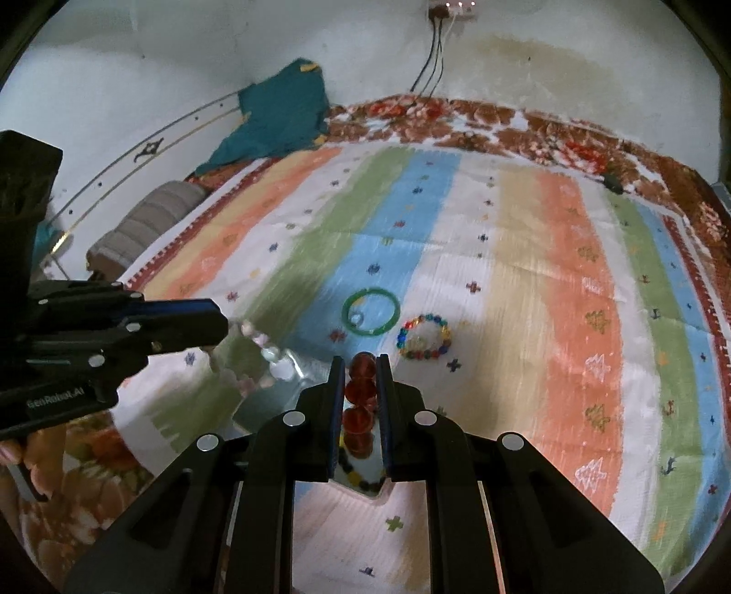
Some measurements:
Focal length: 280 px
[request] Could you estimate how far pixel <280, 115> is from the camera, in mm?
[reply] 829 mm
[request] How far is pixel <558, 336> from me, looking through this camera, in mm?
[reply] 282 mm
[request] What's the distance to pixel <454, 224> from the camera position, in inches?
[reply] 17.3 in
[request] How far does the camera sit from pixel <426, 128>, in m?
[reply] 0.742 m
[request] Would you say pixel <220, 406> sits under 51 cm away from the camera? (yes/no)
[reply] yes
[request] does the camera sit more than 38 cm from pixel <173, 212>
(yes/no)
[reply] yes
